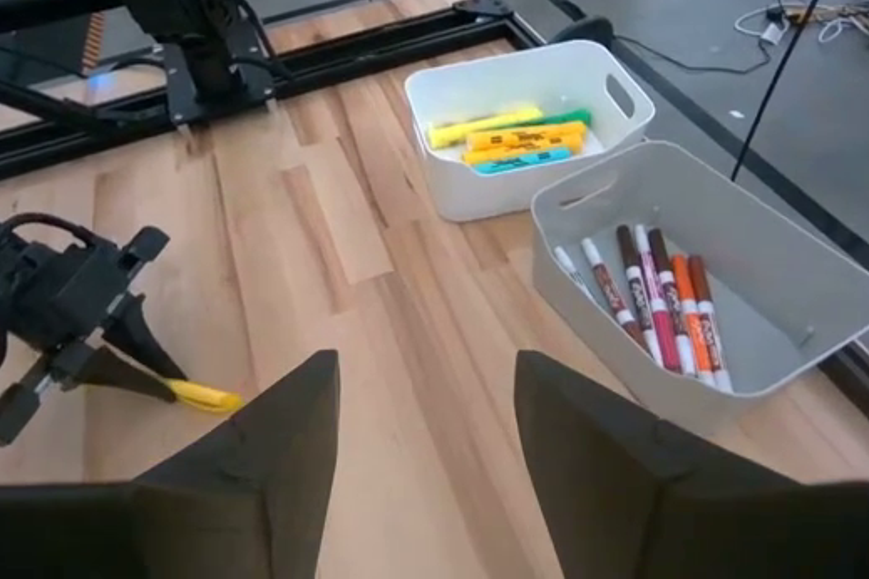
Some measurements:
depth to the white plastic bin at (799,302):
375 mm
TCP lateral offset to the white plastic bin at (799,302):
right: 281 mm
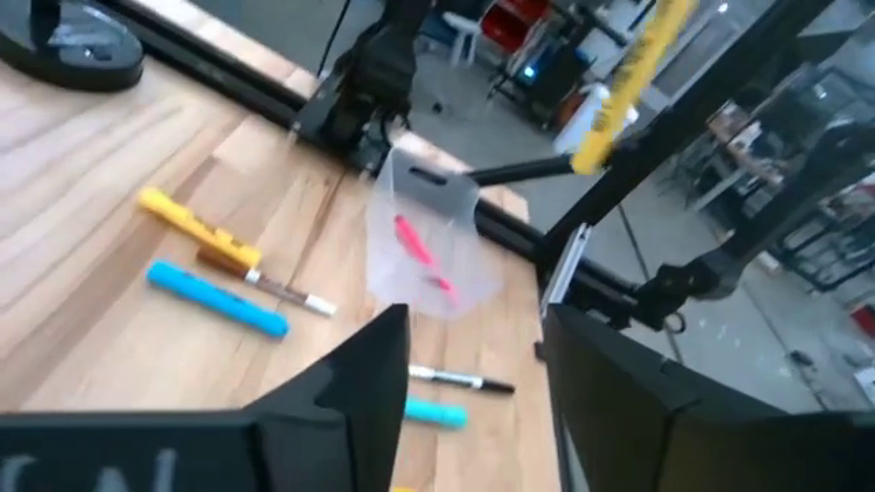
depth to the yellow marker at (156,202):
402 mm
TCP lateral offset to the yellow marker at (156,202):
left: 272 mm
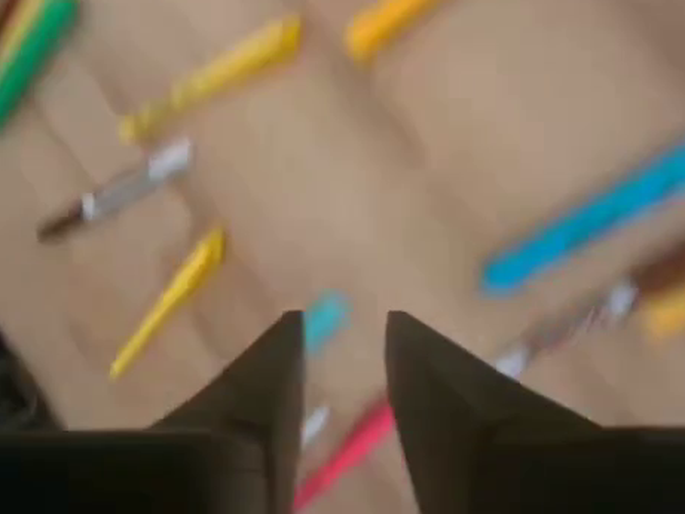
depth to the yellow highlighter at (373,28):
249 mm
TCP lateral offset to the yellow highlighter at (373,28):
right: 27 mm
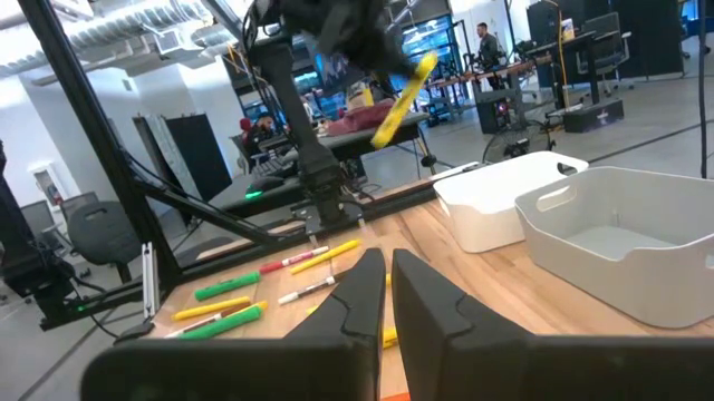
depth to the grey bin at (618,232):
434 mm
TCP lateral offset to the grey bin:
right: 310 mm
